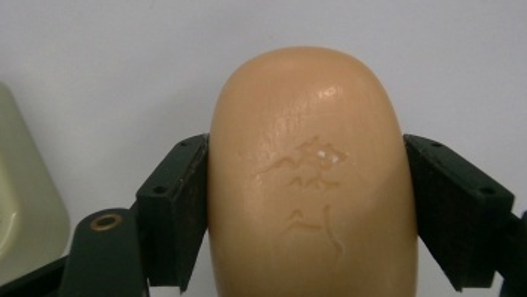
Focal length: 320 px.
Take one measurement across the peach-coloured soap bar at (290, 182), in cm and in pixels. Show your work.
Physical size ≈ 5.1 cm
Edges: (209, 182), (410, 182)
Size in the image = 410 − 209 = 201 px
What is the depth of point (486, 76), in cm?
19.0
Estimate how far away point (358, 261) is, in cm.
7.3
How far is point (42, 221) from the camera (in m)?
0.142
